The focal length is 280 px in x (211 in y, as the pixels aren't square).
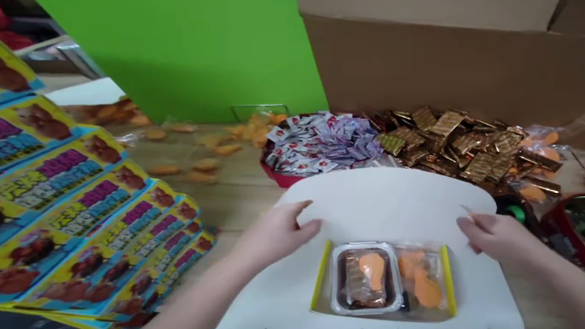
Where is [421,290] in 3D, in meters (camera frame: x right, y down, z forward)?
(0.177, 0.238, 0.340)

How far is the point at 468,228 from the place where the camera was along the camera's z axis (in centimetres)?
27.6

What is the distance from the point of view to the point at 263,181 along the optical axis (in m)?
0.757

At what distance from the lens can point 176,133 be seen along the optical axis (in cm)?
89.0

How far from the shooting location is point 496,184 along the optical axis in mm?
513

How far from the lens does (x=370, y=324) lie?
0.351 meters

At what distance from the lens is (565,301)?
188 mm

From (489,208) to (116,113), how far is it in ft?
3.292

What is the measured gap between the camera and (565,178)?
499mm

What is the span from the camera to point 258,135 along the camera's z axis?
77.7 cm

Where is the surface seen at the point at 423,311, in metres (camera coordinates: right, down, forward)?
(0.176, 0.273, 0.330)

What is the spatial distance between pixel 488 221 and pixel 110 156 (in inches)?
17.20

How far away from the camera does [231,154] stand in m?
0.782

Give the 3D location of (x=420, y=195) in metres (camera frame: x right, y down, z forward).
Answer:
(0.192, 0.061, 0.385)
